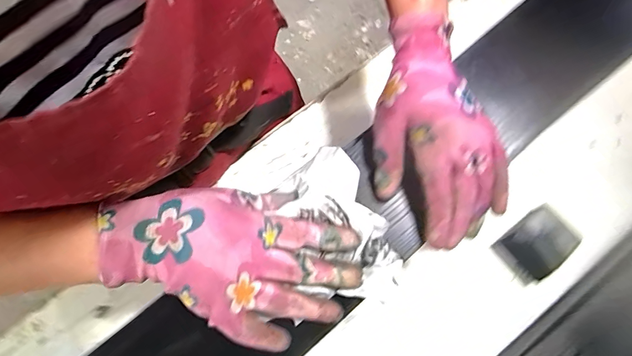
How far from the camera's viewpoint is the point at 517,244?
40.7 cm

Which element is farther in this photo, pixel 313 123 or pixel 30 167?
pixel 313 123

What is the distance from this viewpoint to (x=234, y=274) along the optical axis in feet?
0.853

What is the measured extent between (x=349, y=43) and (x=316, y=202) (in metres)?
1.283

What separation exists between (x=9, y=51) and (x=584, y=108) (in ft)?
2.536

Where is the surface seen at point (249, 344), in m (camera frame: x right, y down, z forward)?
(-0.047, 0.116, 0.271)

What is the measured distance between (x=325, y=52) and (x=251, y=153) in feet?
3.595

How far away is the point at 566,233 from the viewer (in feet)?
1.301

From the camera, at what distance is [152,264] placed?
265 mm

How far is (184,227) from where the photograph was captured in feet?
0.864

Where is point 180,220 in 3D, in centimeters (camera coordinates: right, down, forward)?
(-9.2, 2.9, 26.4)

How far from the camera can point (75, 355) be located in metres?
0.412

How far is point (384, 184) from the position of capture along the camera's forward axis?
1.000ft

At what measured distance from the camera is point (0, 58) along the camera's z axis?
15.5 cm

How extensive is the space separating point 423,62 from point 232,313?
23.1 centimetres

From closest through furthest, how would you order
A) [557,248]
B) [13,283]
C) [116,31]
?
[116,31] < [13,283] < [557,248]

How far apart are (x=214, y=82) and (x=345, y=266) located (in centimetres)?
16.1

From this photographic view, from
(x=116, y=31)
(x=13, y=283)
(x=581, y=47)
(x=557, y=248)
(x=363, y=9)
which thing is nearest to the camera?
(x=116, y=31)

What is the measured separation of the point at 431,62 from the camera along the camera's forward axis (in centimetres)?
29.8

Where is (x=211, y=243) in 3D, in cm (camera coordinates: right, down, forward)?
(-7.0, 4.4, 26.1)

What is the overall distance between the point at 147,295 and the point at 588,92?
0.723 m

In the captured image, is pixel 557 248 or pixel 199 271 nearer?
pixel 199 271

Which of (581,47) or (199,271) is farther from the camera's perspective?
(581,47)
